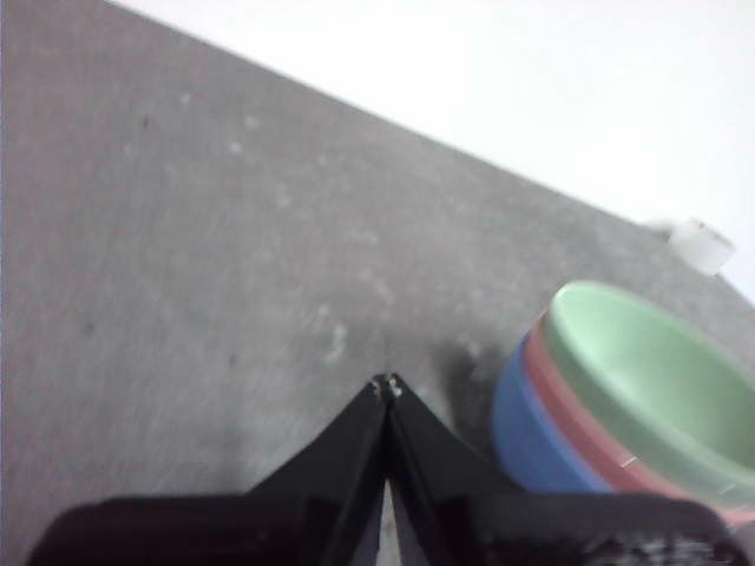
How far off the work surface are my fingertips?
0.136 m
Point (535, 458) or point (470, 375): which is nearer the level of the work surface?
point (470, 375)
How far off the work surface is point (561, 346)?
0.102 m
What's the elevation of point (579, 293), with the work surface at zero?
0.105 m
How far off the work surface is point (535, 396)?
0.072 m
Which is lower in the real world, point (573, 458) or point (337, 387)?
point (337, 387)
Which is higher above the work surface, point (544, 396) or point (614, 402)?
point (614, 402)
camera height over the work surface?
0.222 m
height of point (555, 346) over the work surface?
0.098 m
